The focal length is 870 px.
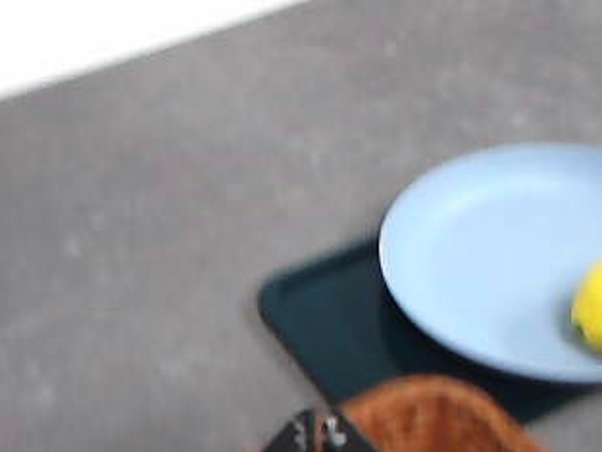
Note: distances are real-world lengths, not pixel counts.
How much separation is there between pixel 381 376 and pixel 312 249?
0.12m

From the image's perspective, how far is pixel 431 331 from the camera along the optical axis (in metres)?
0.47

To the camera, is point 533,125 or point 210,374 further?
point 533,125

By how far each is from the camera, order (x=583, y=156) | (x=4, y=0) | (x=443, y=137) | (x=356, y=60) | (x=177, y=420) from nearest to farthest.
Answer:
(x=177, y=420), (x=583, y=156), (x=443, y=137), (x=4, y=0), (x=356, y=60)

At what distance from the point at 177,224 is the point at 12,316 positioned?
0.401ft

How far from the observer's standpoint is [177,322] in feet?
1.69

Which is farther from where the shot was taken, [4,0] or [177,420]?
[4,0]

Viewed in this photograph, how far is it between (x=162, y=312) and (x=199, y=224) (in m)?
0.09

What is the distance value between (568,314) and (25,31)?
0.48m

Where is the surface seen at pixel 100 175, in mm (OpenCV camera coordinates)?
(-145, -36, 638)

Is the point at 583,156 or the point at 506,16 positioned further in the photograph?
the point at 506,16

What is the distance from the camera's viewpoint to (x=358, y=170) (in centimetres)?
62.5

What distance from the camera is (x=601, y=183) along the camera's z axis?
0.57 metres

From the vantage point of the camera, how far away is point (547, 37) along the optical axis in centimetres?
75.7

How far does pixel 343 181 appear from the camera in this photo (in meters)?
0.62

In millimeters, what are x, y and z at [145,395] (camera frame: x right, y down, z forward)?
(-85, 92, 474)

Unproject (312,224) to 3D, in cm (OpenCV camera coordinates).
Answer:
(0.8, -0.1, 58.1)

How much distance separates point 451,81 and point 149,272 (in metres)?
0.31

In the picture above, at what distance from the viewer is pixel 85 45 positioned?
2.469 ft

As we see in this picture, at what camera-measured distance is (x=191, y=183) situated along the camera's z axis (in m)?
0.62

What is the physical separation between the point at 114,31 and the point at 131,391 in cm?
38.9

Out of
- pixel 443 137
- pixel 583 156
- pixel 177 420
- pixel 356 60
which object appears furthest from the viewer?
pixel 356 60

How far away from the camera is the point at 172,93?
725mm
